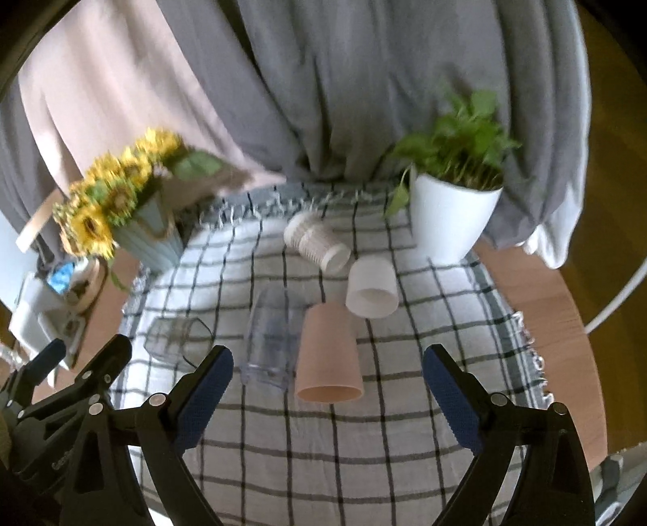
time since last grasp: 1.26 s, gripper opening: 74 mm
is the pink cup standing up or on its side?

lying on its side

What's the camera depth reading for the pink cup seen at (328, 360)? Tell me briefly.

I'd estimate 24.2 cm.

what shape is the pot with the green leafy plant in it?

it's round and tapered, wider at the top than at the bottom.

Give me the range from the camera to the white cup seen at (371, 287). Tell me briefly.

Its depth is about 29.2 cm.

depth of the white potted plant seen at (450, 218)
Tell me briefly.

Somewhere near 29.8 cm.

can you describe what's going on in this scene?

a few cups and clear containers are lying on a black and white checked cloth on a wooden table, with a leafy potted plant and some yellow flowers behind them. grey and pale pink fabric hangs at the back, and dark gripper fingers reach in from the bottom.

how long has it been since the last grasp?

it's been 1.26 s since the last grasp.

